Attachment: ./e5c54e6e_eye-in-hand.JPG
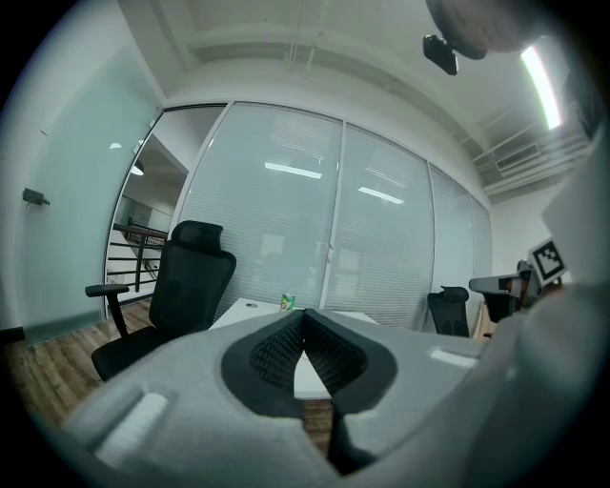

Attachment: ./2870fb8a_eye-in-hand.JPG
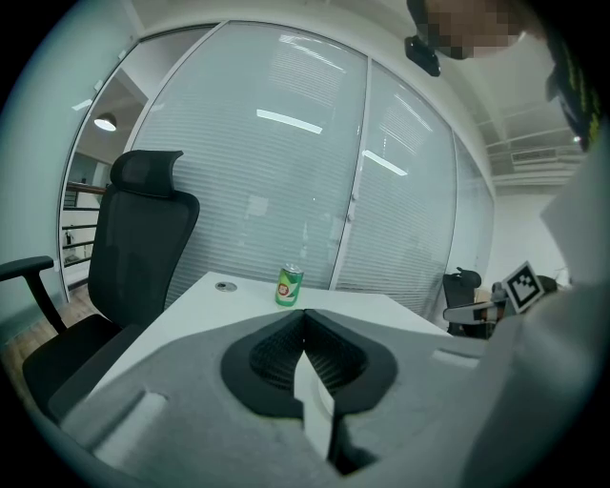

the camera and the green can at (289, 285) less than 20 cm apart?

No

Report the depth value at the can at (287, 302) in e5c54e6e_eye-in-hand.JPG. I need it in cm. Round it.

Roughly 67 cm

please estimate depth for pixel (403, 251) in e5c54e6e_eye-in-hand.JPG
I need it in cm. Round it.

Roughly 106 cm

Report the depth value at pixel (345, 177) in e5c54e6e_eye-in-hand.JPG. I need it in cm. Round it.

Roughly 104 cm

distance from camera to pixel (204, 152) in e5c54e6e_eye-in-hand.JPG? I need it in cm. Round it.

Roughly 88 cm

